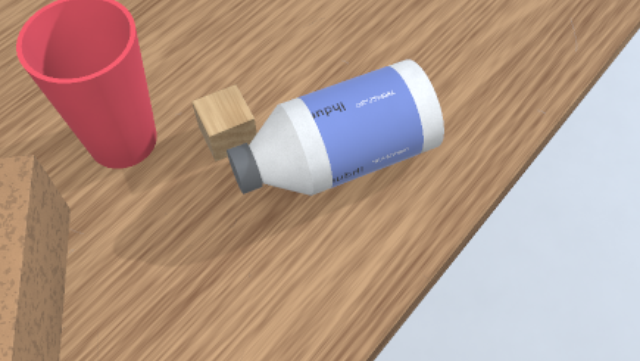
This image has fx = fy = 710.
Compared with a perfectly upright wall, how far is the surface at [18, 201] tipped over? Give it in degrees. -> 90
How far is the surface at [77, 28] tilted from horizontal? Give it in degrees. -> 85
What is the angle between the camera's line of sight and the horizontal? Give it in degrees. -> 60
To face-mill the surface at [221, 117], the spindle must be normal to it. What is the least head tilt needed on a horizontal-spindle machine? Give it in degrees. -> 90
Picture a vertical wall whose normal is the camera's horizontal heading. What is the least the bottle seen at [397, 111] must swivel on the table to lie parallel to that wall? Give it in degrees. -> 23
